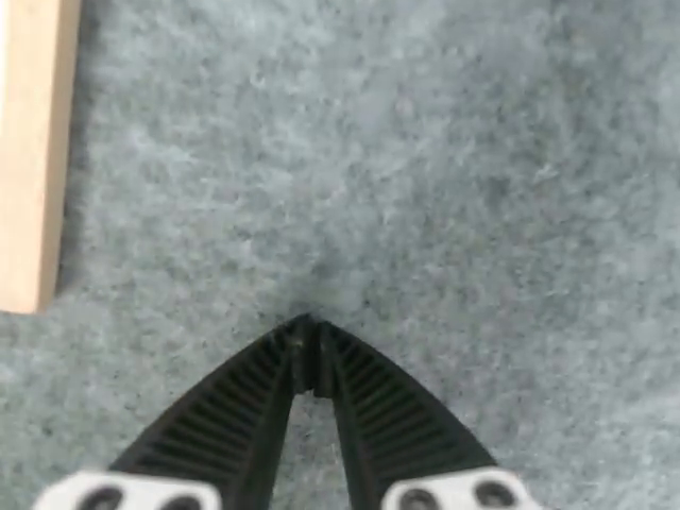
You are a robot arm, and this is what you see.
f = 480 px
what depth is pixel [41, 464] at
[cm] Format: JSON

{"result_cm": 12.2}

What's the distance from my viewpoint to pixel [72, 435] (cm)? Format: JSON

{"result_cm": 12.1}

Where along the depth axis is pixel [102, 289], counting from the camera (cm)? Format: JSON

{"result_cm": 11.2}

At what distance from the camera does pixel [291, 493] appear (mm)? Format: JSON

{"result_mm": 128}

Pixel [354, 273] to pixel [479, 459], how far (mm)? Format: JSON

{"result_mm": 50}

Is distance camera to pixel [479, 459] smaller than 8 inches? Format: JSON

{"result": true}

